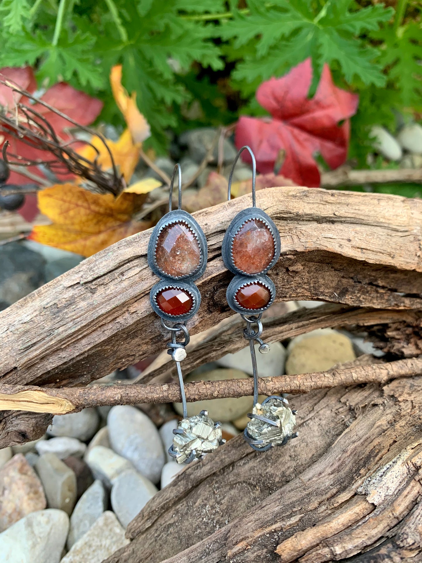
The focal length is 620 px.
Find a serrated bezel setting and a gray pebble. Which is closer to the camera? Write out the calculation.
Serrated bezel setting: at (197, 234), depth: about 13.6 cm
Gray pebble: at (137, 440), depth: about 18.1 cm
Depths: 13.6 < 18.1
Answer: serrated bezel setting
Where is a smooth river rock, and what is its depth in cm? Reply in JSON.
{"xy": [218, 404], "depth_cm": 18.7}
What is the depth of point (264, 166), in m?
0.200
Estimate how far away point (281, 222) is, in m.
0.143
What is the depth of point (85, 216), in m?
0.167
